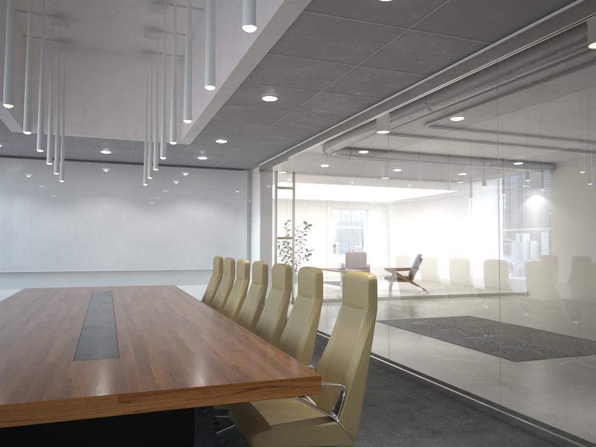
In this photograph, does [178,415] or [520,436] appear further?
[520,436]

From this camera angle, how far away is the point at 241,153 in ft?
35.7

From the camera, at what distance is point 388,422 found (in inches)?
183

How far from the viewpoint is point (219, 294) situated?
298 inches

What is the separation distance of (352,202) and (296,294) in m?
2.86

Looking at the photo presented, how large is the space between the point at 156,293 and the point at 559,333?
5197 millimetres

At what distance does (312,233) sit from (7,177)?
6967mm

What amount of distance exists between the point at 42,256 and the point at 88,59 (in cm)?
472

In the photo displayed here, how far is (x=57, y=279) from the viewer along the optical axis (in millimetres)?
11656

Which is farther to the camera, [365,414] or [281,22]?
[365,414]

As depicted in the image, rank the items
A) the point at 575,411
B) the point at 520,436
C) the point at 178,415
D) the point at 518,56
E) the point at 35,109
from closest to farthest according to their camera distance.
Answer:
the point at 178,415 → the point at 575,411 → the point at 520,436 → the point at 518,56 → the point at 35,109

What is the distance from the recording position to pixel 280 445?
3232 mm

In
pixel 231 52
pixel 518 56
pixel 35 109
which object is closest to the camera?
pixel 518 56

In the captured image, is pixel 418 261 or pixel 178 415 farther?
pixel 418 261

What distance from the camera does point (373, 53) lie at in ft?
16.8

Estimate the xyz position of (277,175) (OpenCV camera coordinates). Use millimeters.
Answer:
(-431, -1030, 11077)

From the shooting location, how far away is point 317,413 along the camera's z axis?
3596 mm

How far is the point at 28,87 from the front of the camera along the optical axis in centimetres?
480

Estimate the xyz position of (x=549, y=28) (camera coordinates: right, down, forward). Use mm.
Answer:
(2073, -1607, 4261)

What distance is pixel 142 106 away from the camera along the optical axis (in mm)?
9342

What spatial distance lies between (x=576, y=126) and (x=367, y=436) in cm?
301

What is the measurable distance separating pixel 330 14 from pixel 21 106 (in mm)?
6407

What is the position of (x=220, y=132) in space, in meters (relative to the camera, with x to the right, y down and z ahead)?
(-1.33, -1.55, 8.84)
